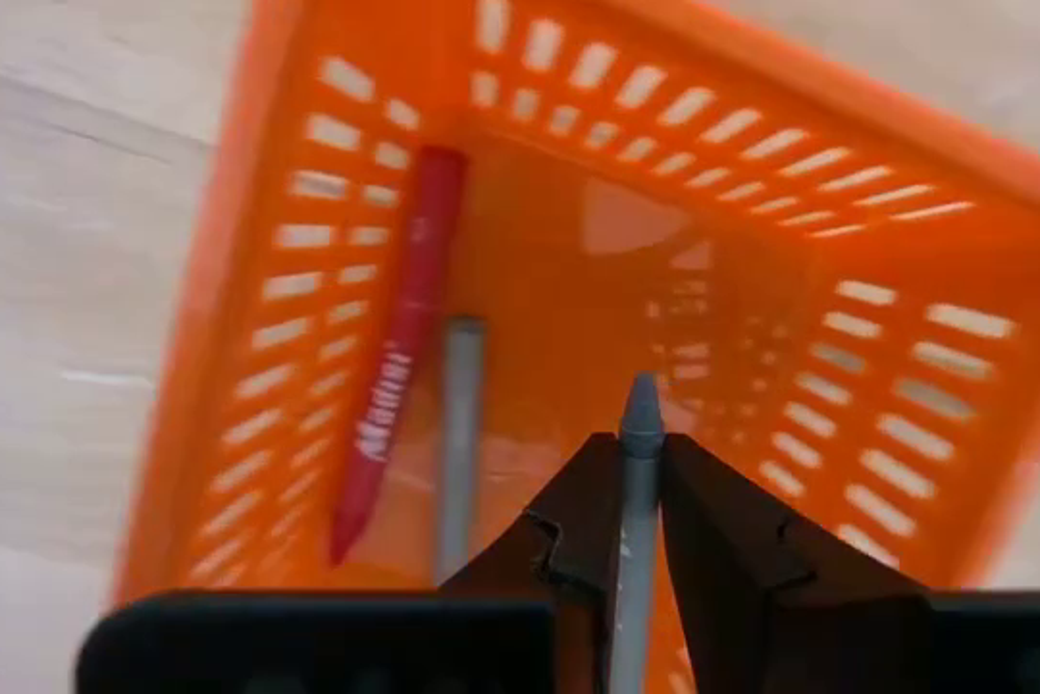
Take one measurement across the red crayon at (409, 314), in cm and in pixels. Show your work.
Real size ≈ 8.4 cm
Endpoints: (358, 539), (447, 150)
Apparent size = √((447 − 358)² + (539 − 150)²) = 399 px
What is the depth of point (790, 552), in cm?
6.6
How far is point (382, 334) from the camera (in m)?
0.127
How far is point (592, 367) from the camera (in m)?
0.136
